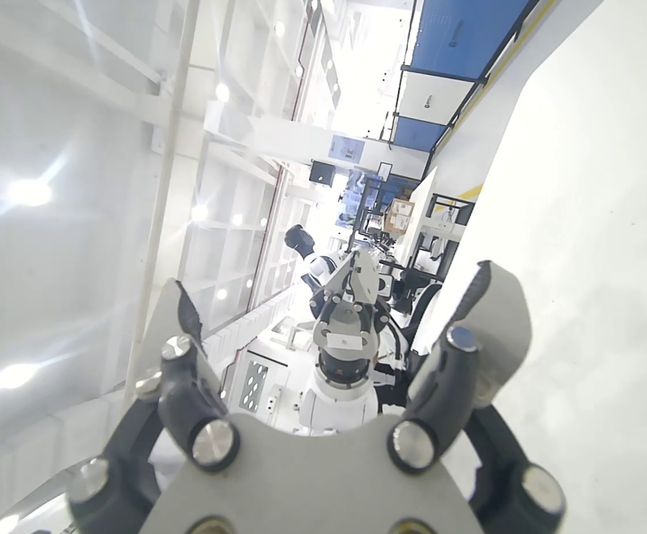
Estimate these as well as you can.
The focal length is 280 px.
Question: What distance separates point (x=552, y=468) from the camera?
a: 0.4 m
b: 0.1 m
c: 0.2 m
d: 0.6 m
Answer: c

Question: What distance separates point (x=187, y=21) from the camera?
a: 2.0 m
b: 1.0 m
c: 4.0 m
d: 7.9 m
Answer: c

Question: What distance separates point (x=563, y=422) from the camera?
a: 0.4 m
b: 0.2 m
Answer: b

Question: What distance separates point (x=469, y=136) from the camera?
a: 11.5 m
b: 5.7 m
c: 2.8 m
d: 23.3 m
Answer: c

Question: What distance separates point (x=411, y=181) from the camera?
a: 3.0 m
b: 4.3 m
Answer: b

